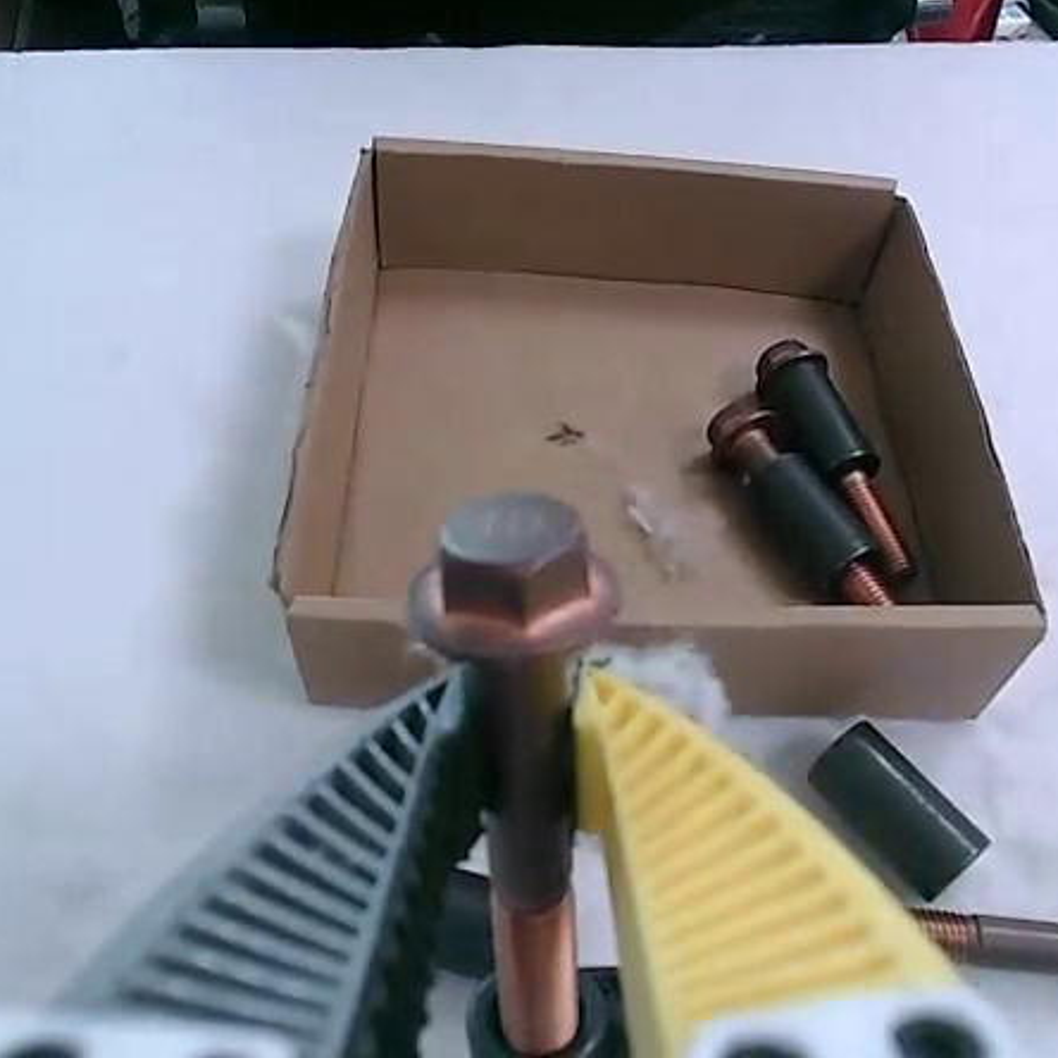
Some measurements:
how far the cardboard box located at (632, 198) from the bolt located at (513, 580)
Roughly 0.236 meters.

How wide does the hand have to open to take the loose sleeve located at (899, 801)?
Roughly 0.019 meters.

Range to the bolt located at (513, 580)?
Roughly 0.108 meters.

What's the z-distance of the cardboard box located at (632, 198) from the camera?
Roughly 0.322 meters.

